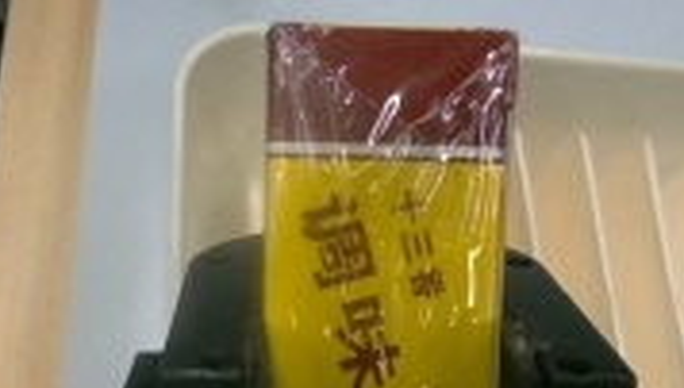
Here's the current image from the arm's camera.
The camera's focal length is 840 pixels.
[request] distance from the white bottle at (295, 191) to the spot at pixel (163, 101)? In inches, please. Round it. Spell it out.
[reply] can't see any white bottle
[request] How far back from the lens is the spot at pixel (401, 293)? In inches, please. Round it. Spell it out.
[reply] three inches
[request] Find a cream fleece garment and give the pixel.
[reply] not found
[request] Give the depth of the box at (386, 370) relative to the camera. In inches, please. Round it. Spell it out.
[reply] three inches
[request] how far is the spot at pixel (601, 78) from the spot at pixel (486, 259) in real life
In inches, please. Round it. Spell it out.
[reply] eight inches
